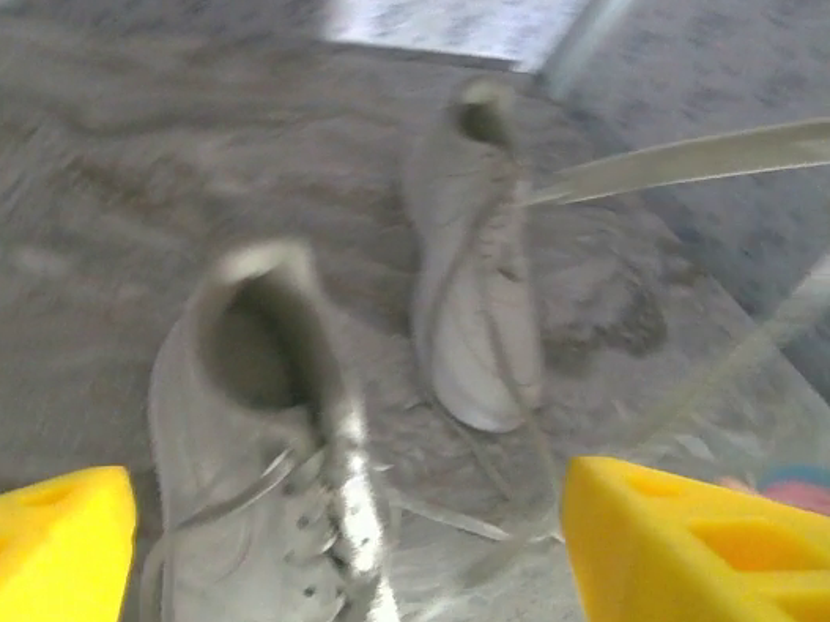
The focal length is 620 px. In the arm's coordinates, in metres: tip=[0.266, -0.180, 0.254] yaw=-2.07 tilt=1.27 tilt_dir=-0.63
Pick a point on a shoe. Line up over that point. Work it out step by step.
Shoe: at (463, 178)
Spot straight below the gripper: below the picture
Error right in the picture: about 0.157 m
Error up in the picture: about 0.333 m
Picture right, in the arm's axes = (cos(yaw), sin(yaw)) = (cos(-2.07), sin(-2.07)) = (-0.479, -0.878)
Picture up, in the arm's axes = (-sin(yaw), cos(yaw)) = (0.878, -0.479)
Move = error right * picture right + error up * picture up = 0.157 * (-0.479, -0.878) + 0.333 * (0.878, -0.479) = (0.217, -0.297) m
Target = tip + move = (0.266, -0.180) + (0.217, -0.297) = (0.483, -0.477) m
Distance to move = sqrt(0.217^2 + (-0.297)^2) = 0.368 m
Lined up before moving (within 0.02 m)? 0.368 >= 0.02, so no
